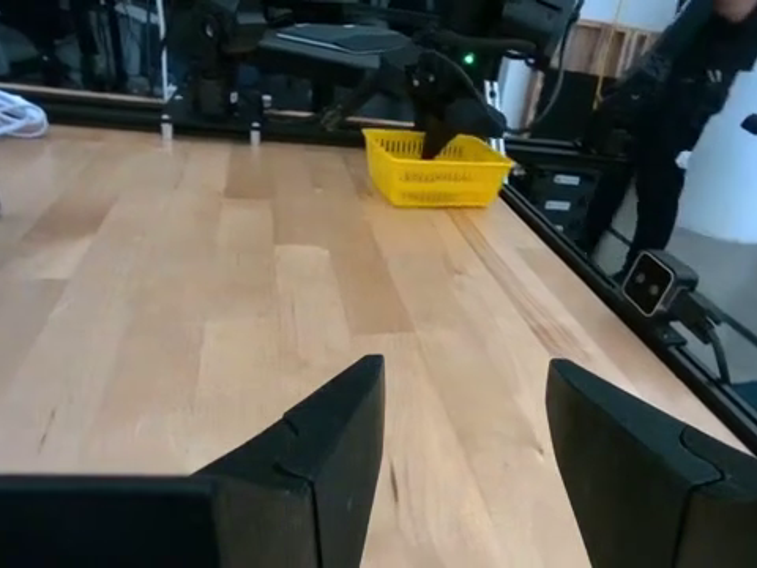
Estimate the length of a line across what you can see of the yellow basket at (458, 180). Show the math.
True size ~ 15.7 cm
Opposite edges: (369, 168), (510, 168)
Apparent size = 510 - 369 = 141 px
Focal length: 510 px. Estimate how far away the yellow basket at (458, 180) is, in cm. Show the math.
Distance = focal length * true size / apparent size = 510 * 15.7 / 141 = 56.8 cm
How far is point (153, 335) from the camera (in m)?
0.314
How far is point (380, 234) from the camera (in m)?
0.487
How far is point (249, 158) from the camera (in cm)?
60.9
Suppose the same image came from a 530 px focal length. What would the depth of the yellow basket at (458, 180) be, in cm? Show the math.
Distance = focal length * true size / apparent size = 530 * 15.7 / 141 = 59.0 cm
